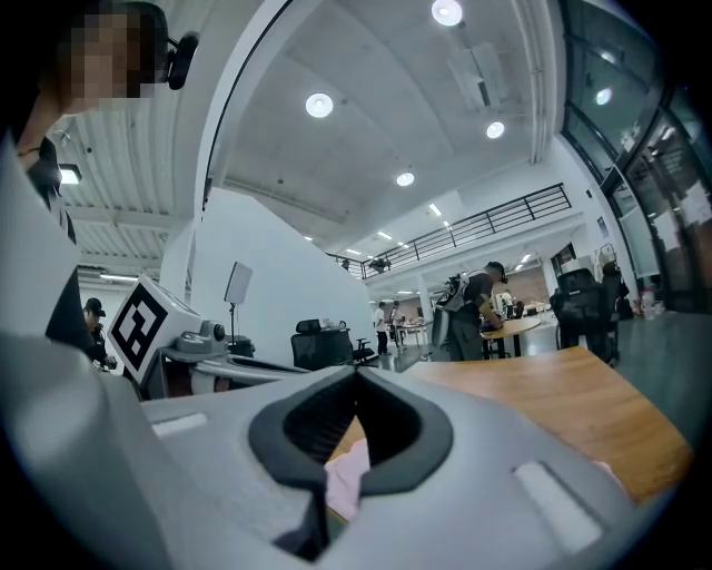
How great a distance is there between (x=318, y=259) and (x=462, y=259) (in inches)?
165.39

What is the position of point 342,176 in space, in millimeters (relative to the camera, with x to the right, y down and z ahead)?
(-559, -3946, 5427)

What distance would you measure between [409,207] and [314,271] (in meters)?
4.607

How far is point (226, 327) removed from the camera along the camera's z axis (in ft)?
6.434

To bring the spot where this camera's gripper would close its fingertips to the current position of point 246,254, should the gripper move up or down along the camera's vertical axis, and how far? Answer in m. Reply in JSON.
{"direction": "up", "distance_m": 0.578}

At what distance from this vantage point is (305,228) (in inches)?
312.65

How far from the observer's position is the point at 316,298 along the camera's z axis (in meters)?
3.385

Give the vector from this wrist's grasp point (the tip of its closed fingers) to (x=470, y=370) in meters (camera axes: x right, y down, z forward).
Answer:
(0.599, 0.392, 0.626)

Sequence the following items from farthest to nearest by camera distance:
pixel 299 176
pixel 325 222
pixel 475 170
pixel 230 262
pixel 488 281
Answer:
pixel 325 222
pixel 299 176
pixel 475 170
pixel 230 262
pixel 488 281

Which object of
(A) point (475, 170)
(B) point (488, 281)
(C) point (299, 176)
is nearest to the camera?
(B) point (488, 281)

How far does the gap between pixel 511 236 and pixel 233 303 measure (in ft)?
20.060

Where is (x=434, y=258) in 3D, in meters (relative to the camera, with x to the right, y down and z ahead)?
(2.497, -0.873, 5.144)

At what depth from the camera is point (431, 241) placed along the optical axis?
548.8cm

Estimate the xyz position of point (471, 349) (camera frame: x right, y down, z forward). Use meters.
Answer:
(1.066, 0.595, 1.348)

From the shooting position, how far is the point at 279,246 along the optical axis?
3.044 m

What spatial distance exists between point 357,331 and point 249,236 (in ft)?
10.229

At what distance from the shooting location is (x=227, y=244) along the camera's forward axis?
7.481ft

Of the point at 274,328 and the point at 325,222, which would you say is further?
the point at 325,222

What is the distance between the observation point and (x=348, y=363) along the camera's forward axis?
2638 mm

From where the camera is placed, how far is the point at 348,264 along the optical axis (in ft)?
23.222

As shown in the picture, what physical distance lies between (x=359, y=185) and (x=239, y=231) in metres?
4.957

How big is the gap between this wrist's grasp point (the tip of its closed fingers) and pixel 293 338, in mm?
2279

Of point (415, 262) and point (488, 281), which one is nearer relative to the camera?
point (488, 281)

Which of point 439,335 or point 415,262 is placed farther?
point 415,262

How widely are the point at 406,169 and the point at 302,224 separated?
203.63 inches

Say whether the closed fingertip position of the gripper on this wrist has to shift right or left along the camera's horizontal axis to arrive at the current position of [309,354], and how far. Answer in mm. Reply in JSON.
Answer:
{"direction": "left", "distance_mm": 599}

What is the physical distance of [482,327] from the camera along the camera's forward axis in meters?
1.675
